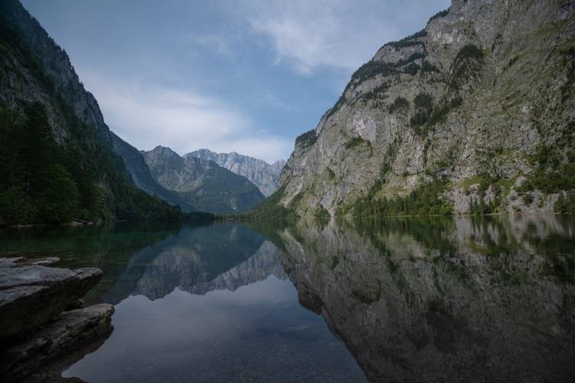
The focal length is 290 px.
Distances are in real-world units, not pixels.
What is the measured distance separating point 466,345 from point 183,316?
12669 mm

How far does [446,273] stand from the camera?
1986cm

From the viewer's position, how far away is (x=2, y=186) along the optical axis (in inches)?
2381

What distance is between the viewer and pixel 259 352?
1029 cm

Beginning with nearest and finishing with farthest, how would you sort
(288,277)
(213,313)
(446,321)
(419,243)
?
(446,321)
(213,313)
(288,277)
(419,243)

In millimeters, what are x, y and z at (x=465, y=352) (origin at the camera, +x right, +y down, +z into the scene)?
(5870, 5315, 9430)

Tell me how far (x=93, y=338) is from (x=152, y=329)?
224 cm

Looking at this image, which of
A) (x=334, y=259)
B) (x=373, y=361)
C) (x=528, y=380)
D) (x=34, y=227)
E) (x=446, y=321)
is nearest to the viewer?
(x=528, y=380)

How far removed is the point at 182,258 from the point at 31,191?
5990 cm

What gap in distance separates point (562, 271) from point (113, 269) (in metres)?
33.0

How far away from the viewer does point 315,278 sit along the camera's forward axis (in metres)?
23.1

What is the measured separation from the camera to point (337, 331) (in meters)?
12.6

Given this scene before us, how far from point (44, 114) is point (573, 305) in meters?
102

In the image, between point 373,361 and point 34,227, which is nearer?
point 373,361

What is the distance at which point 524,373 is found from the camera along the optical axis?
785cm

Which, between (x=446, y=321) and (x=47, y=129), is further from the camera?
(x=47, y=129)

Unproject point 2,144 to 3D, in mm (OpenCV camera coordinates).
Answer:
(-63286, -10477, 63625)

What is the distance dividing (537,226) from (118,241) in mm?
75416

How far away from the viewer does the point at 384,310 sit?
46.9 ft

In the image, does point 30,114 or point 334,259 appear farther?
point 30,114

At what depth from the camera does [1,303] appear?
25.3 feet

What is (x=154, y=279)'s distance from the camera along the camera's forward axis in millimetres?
22438

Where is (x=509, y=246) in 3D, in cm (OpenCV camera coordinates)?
(2356, 582, 3039)
